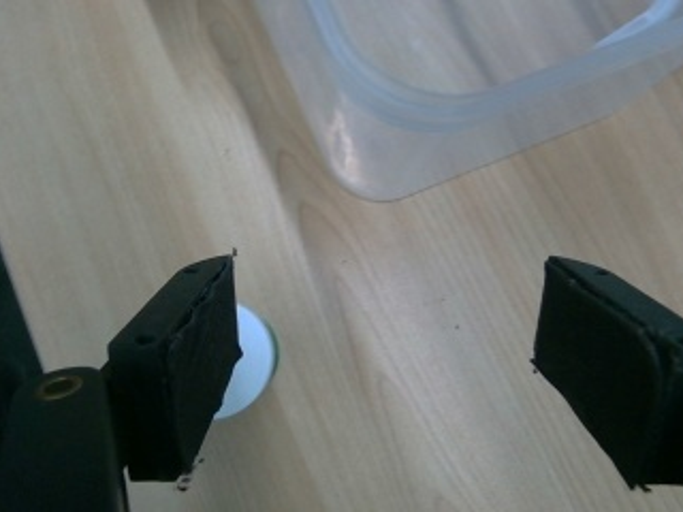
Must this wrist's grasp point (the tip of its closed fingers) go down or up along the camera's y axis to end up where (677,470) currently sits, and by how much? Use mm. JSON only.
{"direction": "down", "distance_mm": 26}

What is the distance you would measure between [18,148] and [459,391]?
9.33 inches

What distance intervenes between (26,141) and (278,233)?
12.7 centimetres

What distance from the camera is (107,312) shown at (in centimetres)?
20.9

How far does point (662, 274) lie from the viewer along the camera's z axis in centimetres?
23.3

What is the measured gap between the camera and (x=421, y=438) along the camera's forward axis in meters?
0.209

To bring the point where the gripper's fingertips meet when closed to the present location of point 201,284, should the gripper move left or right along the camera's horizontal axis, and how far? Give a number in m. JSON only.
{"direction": "left", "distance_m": 0.036}

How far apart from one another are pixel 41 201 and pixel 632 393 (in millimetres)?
239

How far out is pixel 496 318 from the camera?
0.726 feet

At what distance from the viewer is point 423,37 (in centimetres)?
24.6

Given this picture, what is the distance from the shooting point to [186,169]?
0.732ft

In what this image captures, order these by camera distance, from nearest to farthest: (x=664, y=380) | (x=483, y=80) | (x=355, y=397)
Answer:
1. (x=664, y=380)
2. (x=355, y=397)
3. (x=483, y=80)

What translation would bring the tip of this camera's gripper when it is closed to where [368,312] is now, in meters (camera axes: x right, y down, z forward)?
(0.002, 0.020, 0.105)

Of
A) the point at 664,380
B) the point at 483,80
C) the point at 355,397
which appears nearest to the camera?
the point at 664,380

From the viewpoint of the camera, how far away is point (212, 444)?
203 millimetres

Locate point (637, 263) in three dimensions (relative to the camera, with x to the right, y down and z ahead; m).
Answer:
(0.150, 0.004, 0.233)

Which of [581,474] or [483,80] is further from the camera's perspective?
[483,80]

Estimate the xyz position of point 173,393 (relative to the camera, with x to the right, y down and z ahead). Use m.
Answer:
(-0.025, 0.021, 0.070)

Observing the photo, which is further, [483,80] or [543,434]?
[483,80]

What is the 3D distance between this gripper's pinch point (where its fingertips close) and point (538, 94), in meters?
0.078

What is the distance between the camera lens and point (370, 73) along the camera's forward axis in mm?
130

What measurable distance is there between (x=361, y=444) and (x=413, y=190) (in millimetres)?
122

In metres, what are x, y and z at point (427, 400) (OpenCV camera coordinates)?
(0.040, 0.066, 0.212)

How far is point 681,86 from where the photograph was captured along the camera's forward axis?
0.255 m

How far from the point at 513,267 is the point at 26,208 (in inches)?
9.14

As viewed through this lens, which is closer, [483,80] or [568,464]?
[568,464]

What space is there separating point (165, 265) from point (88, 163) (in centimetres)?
6.3
